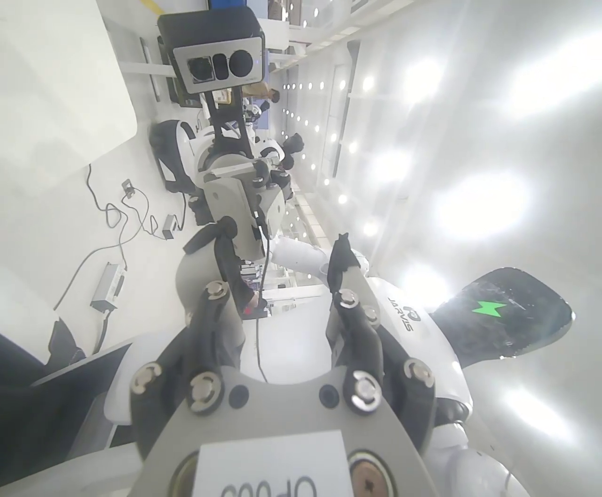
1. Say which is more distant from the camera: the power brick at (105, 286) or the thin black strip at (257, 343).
The power brick
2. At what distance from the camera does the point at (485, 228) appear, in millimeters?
3069 mm
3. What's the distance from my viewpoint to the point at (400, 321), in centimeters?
38.2 cm
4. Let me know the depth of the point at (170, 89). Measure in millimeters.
2540 mm
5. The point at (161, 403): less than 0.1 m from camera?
Yes
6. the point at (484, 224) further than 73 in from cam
Yes
